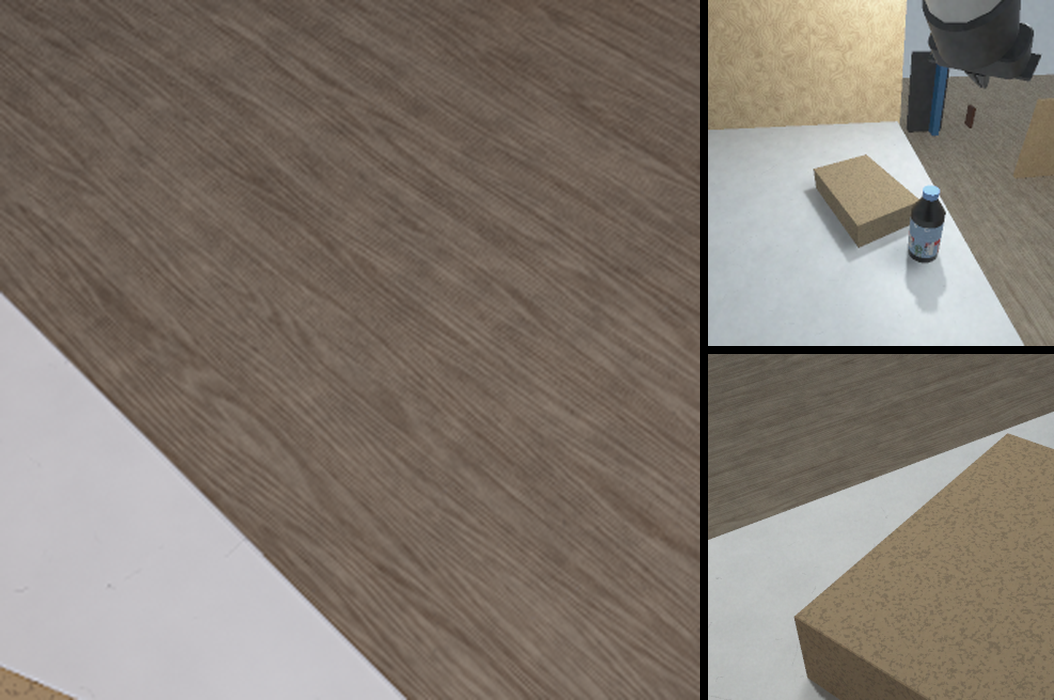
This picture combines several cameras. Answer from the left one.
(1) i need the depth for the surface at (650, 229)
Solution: 1.69 m
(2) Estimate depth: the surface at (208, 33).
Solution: 2.12 m
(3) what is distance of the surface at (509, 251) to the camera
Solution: 1.69 m
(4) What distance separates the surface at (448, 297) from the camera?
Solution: 1.65 m
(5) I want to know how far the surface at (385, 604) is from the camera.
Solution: 1.36 m
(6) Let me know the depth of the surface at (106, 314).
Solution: 1.71 m
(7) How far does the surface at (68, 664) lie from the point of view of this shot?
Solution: 0.53 m
